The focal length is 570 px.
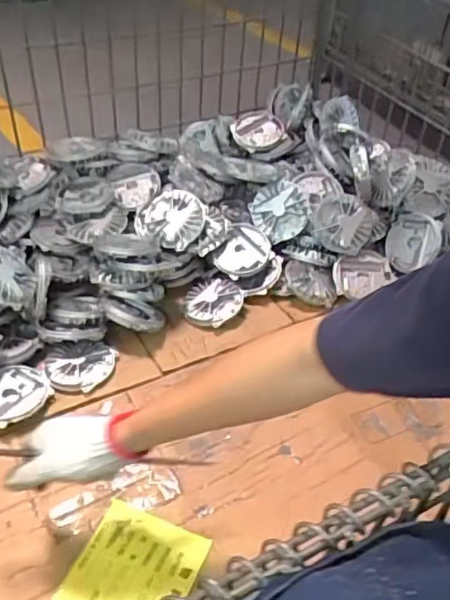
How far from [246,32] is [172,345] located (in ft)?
2.32

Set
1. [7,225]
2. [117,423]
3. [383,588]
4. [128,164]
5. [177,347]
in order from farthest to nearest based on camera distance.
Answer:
1. [128,164]
2. [7,225]
3. [177,347]
4. [117,423]
5. [383,588]

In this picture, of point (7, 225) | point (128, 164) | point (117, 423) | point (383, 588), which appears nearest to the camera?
point (383, 588)

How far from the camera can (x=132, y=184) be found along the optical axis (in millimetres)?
1130

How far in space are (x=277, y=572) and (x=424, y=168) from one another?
84.2cm

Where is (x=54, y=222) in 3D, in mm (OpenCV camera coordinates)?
(-324, -147, 1090)

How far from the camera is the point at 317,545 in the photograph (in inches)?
14.60

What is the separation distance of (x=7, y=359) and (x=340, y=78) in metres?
1.09

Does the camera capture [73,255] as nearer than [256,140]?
Yes

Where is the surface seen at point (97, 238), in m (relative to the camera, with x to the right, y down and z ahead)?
(-0.232, -0.112, 1.041)

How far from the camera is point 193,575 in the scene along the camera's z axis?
680mm

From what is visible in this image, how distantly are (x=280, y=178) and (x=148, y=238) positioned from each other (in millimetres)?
264

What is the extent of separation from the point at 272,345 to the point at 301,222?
585 mm

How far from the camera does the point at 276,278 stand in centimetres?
103.1

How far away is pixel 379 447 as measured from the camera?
82.5cm

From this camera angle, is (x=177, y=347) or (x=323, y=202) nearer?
(x=177, y=347)

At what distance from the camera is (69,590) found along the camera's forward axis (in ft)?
2.17

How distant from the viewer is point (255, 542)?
711 mm

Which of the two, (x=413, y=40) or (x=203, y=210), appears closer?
(x=203, y=210)

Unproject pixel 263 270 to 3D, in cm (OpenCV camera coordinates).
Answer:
(7.0, -5.3, 103.3)

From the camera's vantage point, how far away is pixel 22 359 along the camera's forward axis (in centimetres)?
88.9

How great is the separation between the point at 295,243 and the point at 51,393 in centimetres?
50.0

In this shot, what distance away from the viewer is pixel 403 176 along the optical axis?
1019 mm
